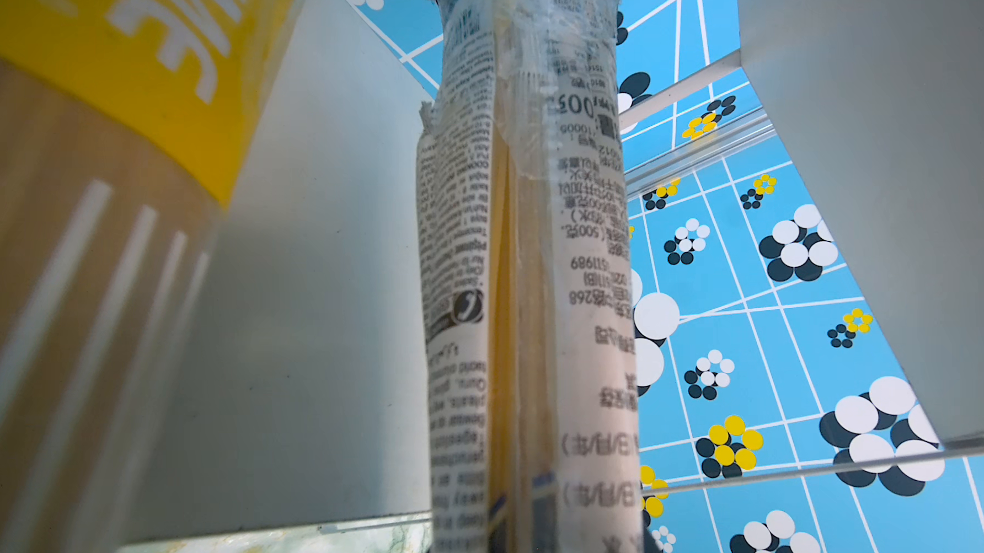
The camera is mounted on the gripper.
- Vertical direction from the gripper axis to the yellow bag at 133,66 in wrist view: up
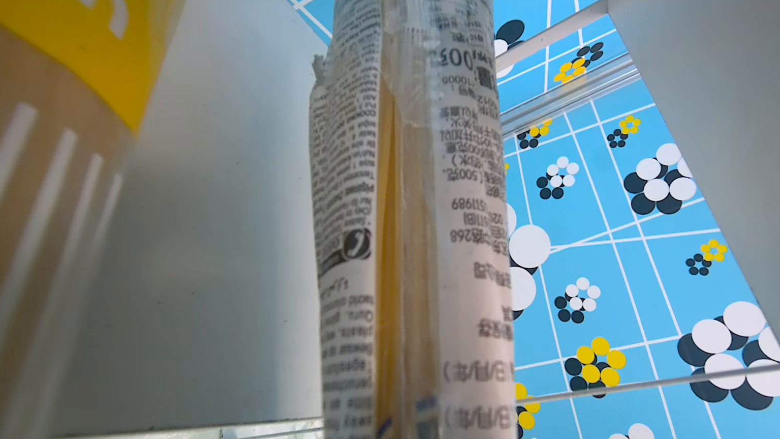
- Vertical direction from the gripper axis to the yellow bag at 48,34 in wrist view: up
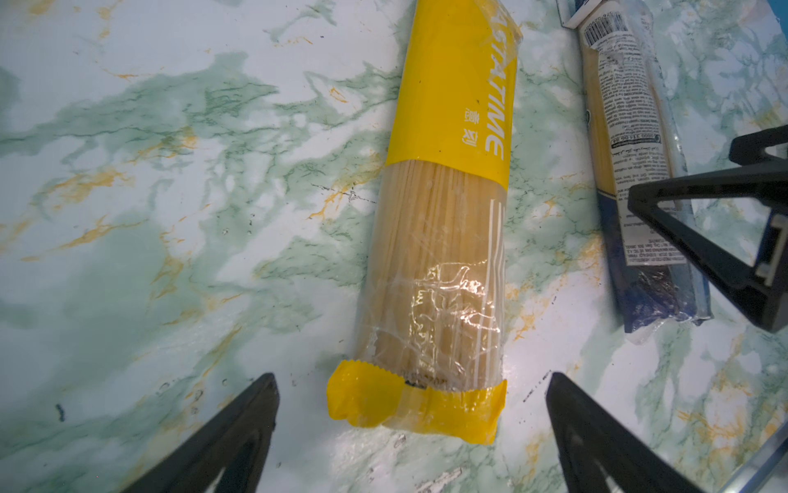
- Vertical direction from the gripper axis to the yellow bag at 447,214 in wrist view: up
